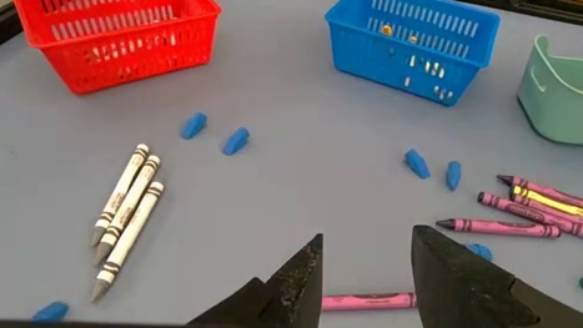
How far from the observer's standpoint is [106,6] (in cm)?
41.5

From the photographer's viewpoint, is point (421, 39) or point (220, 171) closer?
point (220, 171)

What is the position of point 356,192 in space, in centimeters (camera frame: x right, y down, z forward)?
(4.9, 2.2, 30.1)

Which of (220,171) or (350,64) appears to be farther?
(350,64)

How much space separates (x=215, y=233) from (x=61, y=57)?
19.1 cm

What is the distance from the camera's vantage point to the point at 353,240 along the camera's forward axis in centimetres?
27.2

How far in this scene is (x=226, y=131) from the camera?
13.41 inches

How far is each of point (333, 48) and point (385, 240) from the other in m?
0.204

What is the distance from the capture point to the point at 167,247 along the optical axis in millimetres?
263

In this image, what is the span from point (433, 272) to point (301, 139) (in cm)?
26.0

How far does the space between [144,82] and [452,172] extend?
0.282m

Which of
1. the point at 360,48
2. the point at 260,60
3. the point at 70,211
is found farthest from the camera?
the point at 260,60

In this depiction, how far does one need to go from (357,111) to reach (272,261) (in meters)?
0.171

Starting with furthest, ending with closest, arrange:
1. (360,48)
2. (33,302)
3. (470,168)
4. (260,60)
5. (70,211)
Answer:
1. (260,60)
2. (360,48)
3. (470,168)
4. (70,211)
5. (33,302)

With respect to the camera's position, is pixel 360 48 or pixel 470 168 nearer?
pixel 470 168

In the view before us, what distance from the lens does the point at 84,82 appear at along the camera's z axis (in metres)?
0.355

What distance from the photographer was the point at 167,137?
1.091 feet

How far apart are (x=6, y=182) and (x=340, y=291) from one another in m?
0.242

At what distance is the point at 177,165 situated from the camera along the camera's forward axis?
12.30 inches

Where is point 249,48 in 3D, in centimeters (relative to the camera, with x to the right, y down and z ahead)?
(-4.4, -12.1, 43.0)

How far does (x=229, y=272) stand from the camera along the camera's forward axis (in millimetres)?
252

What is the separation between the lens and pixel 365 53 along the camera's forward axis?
0.378 metres

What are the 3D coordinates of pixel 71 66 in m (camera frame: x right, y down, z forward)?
(-0.176, -0.078, 0.338)
